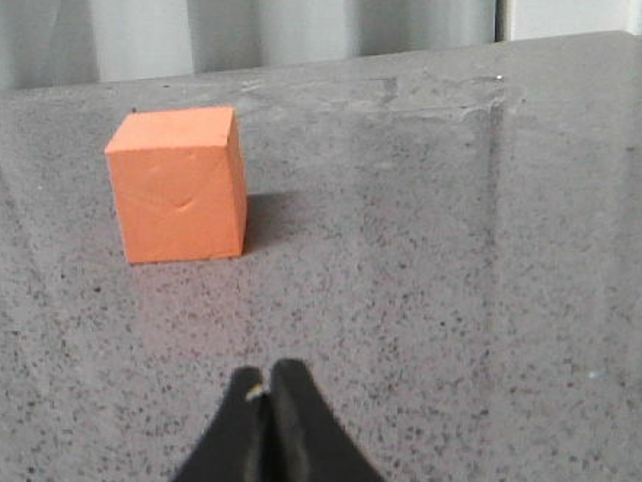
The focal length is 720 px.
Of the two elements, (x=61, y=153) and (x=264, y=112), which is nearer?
(x=61, y=153)

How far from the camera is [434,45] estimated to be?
719 mm

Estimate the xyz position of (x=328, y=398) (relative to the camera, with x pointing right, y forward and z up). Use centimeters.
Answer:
(0.2, 26.5, -5.7)

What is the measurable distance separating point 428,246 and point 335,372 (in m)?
0.109

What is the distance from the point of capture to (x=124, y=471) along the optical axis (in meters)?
0.237

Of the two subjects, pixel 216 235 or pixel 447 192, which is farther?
pixel 447 192

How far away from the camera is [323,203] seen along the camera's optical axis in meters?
0.417

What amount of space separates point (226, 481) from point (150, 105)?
0.576m

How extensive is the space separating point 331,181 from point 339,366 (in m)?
0.185

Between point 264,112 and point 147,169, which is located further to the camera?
point 264,112

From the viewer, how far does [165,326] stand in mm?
311

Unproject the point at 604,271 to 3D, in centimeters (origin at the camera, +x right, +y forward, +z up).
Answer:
(12.6, 33.2, -1.3)

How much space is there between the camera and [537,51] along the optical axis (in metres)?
0.677

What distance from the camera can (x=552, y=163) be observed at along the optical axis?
0.445 metres

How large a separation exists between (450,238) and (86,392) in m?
0.192

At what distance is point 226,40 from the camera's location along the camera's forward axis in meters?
0.701

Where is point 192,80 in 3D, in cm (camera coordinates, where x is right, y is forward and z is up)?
(-12.4, 68.3, 15.5)

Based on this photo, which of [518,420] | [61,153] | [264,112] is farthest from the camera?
[264,112]

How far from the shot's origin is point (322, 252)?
1.192ft

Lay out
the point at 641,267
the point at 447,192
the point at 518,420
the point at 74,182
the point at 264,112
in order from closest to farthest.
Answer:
the point at 518,420, the point at 641,267, the point at 447,192, the point at 74,182, the point at 264,112

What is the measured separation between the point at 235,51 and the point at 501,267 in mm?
452

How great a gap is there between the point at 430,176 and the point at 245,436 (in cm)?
36.6

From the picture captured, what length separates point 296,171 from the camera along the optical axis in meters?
0.463
